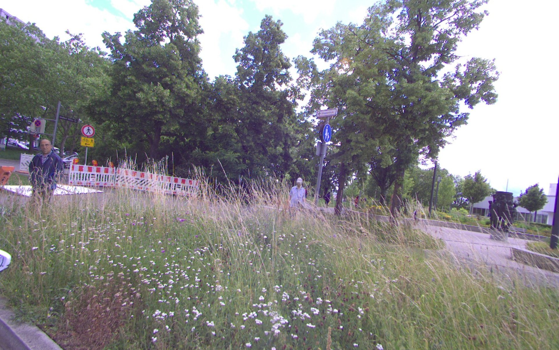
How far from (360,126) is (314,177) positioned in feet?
116

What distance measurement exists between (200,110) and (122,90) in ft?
13.9

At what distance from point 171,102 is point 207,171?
5451 mm

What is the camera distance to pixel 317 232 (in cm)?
539

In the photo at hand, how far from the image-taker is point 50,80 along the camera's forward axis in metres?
28.8

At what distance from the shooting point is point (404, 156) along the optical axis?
37.9 feet

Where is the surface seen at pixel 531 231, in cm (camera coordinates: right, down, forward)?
(2261, 421, 2593)

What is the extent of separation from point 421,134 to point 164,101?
13.0 metres

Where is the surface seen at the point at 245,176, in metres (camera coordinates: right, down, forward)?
(-2.03, -0.33, 16.66)

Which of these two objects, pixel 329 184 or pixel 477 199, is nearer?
pixel 477 199

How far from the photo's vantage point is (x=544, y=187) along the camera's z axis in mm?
31060

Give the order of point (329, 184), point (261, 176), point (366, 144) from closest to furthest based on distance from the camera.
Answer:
point (366, 144) → point (261, 176) → point (329, 184)

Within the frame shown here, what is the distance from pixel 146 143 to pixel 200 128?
21.9 ft

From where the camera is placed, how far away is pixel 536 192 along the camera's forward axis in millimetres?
30908

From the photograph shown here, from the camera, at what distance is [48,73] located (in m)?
28.2

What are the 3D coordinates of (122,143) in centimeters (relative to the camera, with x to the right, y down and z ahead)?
(-1169, -275, 2120)

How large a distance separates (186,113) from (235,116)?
3.00 meters

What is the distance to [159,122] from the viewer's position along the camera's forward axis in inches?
729

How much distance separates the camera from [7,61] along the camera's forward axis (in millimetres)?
27903

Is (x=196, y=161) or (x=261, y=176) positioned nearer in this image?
(x=196, y=161)

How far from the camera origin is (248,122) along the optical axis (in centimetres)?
2272

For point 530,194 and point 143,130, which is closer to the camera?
point 143,130

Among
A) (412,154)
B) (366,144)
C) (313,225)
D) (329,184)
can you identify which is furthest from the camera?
(329,184)
